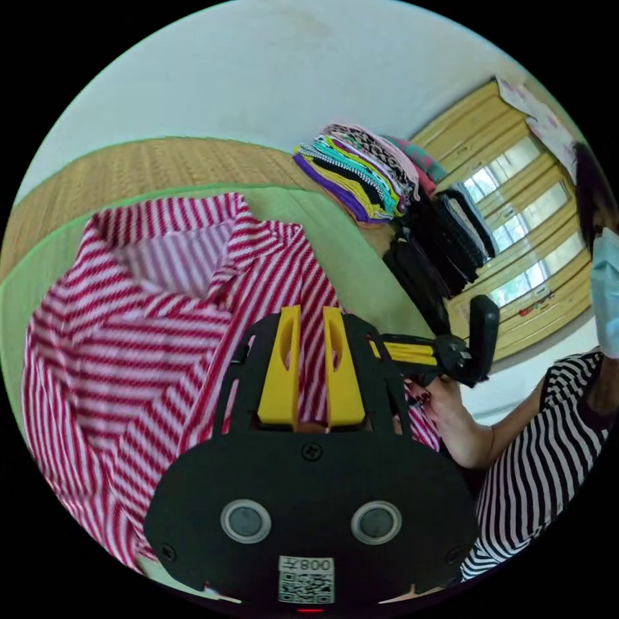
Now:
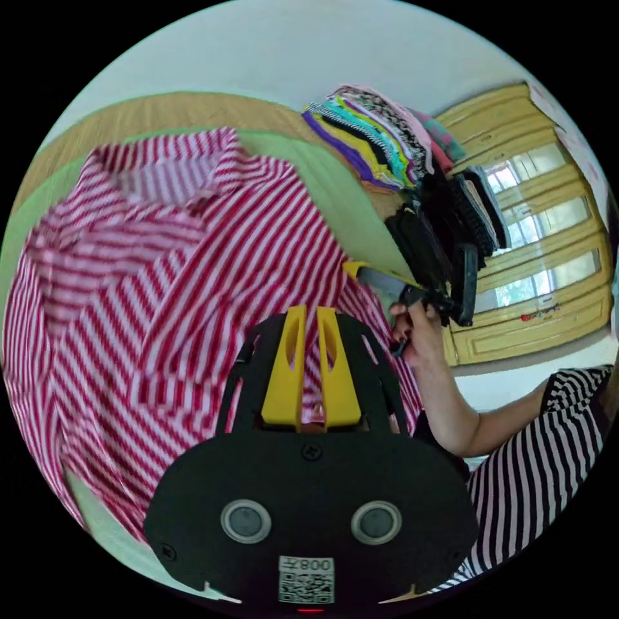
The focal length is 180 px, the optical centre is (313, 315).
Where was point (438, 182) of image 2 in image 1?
[423, 204]
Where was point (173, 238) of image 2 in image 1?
[205, 336]
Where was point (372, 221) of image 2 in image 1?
[373, 264]
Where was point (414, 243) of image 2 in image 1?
[412, 275]
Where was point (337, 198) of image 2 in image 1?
[341, 250]
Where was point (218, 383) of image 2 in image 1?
hidden
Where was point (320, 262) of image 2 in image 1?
hidden
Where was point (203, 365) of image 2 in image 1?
hidden
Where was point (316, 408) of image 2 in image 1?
hidden
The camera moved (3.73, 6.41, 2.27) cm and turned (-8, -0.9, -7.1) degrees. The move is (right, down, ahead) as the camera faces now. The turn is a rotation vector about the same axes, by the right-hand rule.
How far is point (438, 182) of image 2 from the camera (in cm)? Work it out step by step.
Match in image 1: (423, 204)
Lens distortion: too large to triangulate
Depth ≈ 58.8 cm
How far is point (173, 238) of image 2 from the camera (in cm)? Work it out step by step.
Match in image 1: (205, 336)
Lens distortion: too large to triangulate
Depth ≈ 14.4 cm
